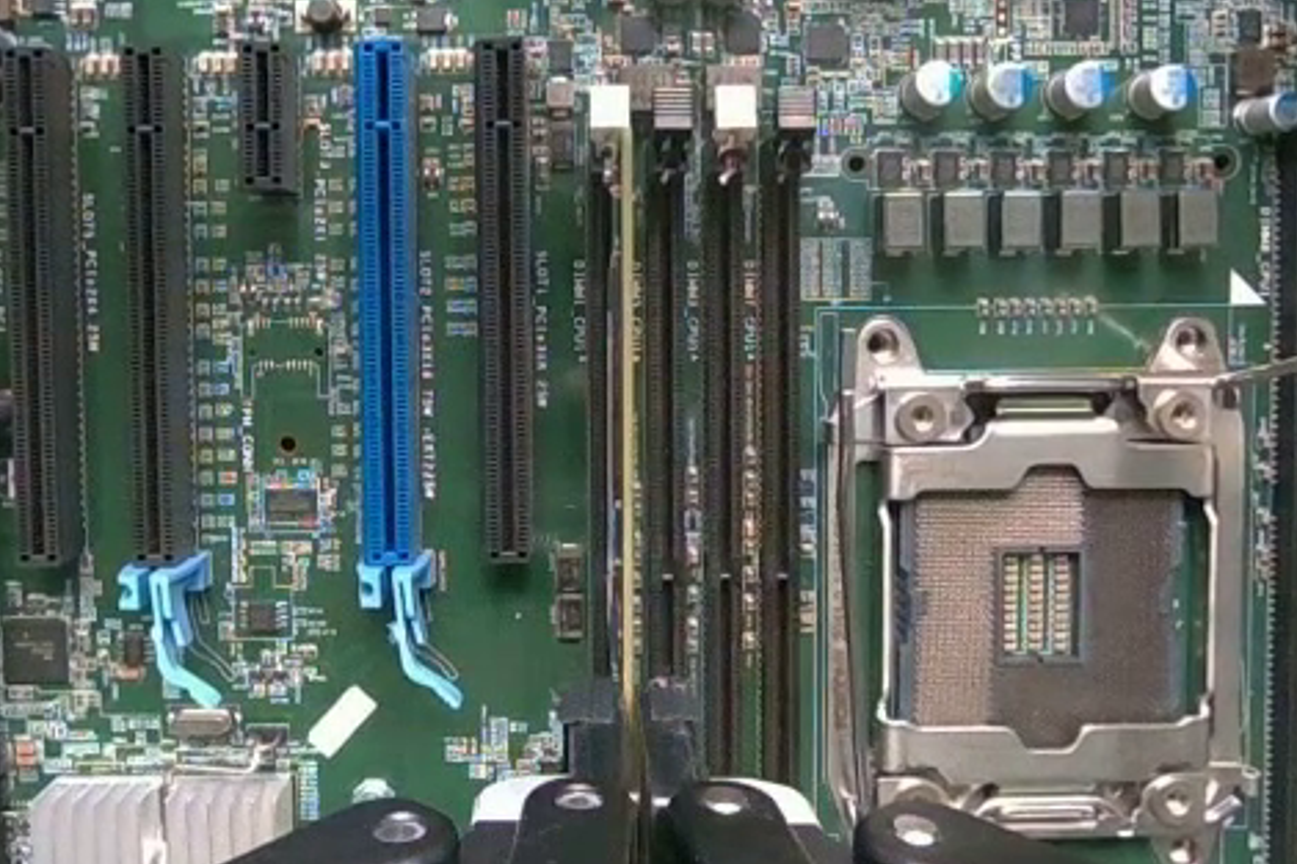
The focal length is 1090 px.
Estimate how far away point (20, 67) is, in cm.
18.6
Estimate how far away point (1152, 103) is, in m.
0.189
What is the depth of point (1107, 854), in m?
0.199
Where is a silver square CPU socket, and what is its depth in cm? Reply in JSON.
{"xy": [1052, 583], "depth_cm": 19.5}
